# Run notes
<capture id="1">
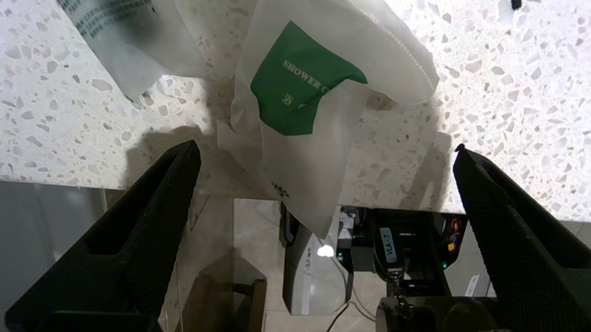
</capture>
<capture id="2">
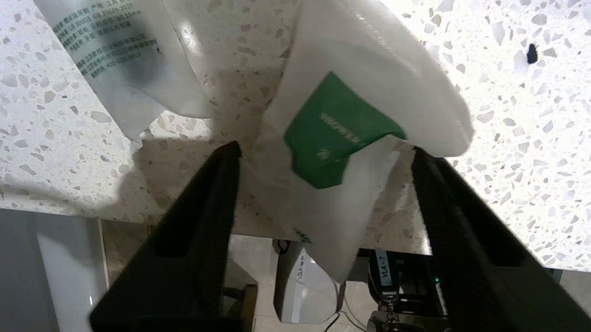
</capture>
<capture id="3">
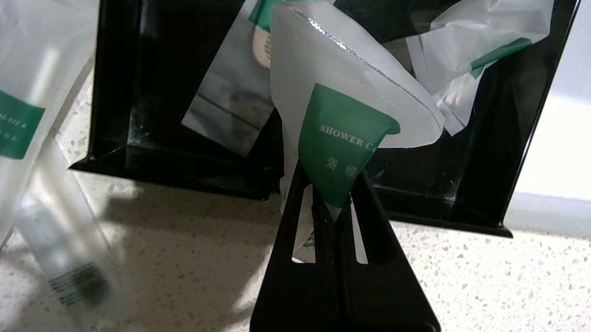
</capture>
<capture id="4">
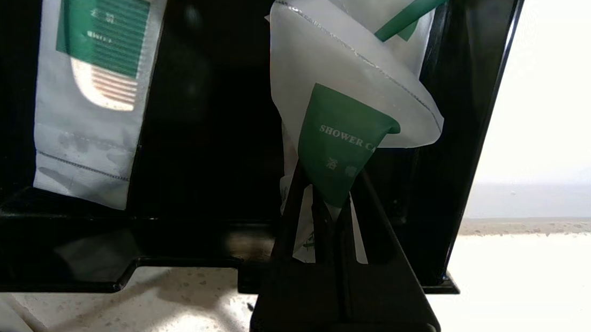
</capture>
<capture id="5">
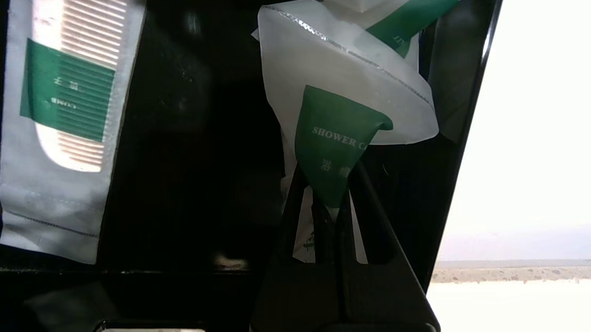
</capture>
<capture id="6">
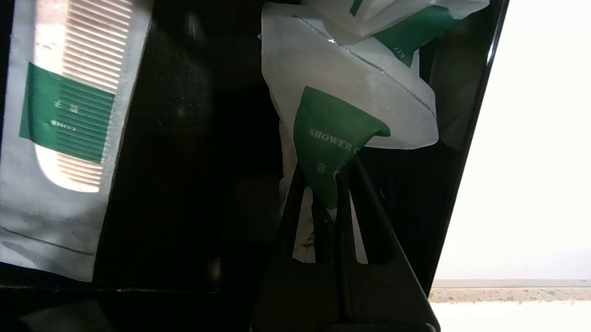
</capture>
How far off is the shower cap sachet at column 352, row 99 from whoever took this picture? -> 0.094 metres
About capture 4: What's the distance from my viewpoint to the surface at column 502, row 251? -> 0.189 metres
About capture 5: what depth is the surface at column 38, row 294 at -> 0.148 metres
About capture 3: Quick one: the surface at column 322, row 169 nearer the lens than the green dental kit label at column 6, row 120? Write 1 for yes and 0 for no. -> 1
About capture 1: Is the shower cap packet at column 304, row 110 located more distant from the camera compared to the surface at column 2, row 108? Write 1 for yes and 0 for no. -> 0
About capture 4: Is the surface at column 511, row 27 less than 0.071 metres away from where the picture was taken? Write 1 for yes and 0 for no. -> 0
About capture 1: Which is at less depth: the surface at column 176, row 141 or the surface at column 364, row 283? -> the surface at column 176, row 141
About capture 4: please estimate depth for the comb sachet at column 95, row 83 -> 0.133 metres
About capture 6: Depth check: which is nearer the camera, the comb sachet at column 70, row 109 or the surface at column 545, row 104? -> the comb sachet at column 70, row 109
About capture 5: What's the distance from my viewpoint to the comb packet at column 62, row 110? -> 0.126 metres
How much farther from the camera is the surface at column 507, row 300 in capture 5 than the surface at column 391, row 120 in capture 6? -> 0.092 metres
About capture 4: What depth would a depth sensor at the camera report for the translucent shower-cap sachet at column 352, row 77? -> 0.095 metres
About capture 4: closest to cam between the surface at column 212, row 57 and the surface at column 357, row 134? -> the surface at column 357, row 134
